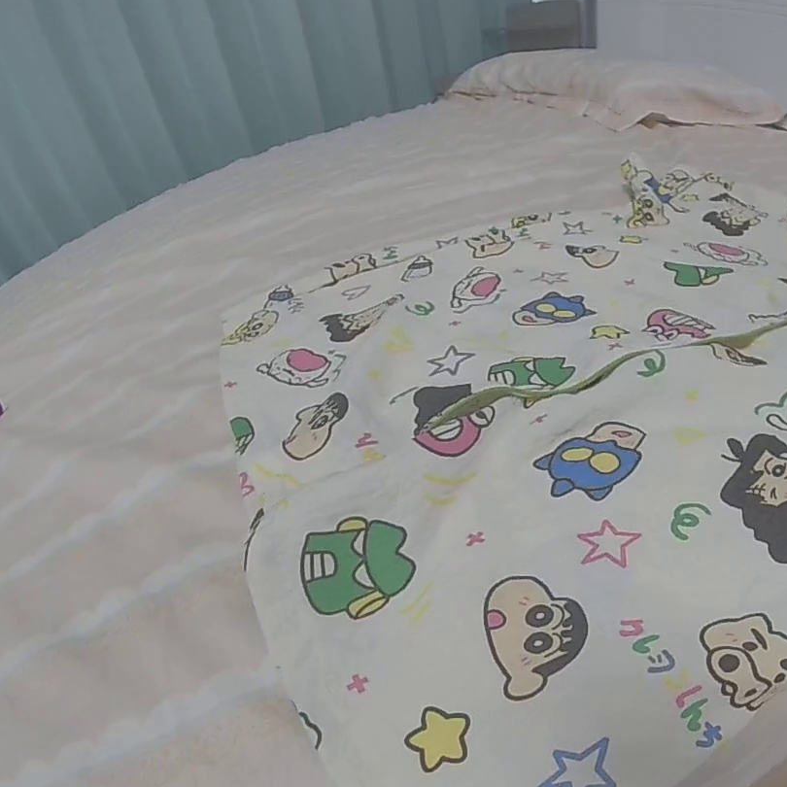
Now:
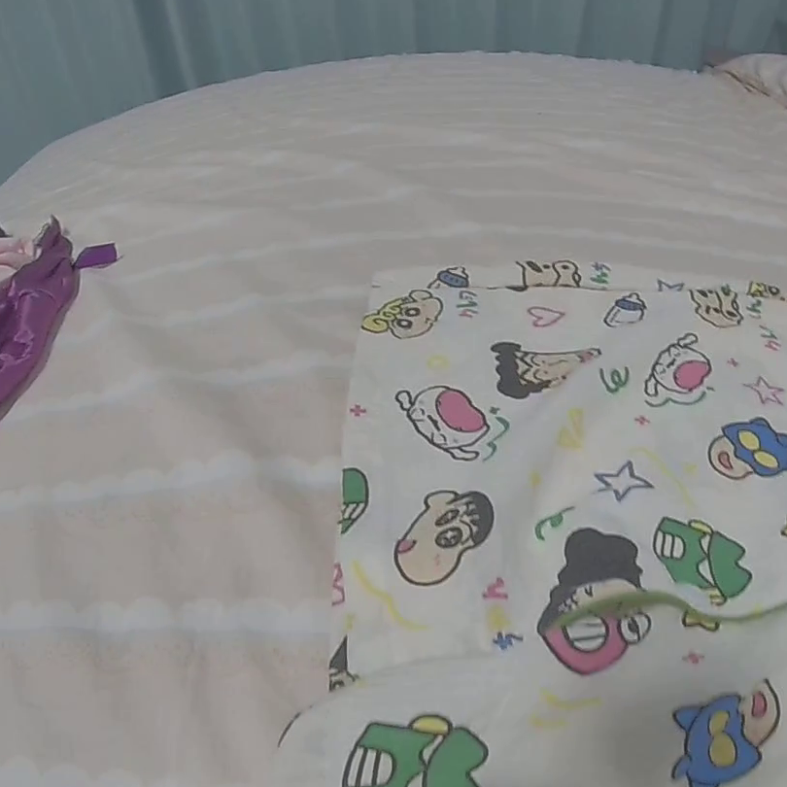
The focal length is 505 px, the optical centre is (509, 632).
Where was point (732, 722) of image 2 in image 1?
[599, 447]
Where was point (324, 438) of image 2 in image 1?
[220, 431]
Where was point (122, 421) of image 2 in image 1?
[54, 498]
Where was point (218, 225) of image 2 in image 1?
[81, 354]
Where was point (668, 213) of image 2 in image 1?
[435, 204]
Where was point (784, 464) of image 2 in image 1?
[580, 313]
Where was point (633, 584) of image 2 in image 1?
[482, 402]
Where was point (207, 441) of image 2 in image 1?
[128, 474]
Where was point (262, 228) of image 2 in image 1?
[119, 339]
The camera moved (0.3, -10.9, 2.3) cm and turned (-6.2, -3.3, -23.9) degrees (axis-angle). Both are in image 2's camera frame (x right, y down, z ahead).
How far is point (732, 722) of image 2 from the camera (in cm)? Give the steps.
In image 1: (599, 447)
Lens distortion: too large to triangulate
Depth ≈ 18.3 cm
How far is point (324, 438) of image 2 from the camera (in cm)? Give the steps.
In image 1: (220, 431)
Lens distortion: too large to triangulate
Depth ≈ 23.3 cm
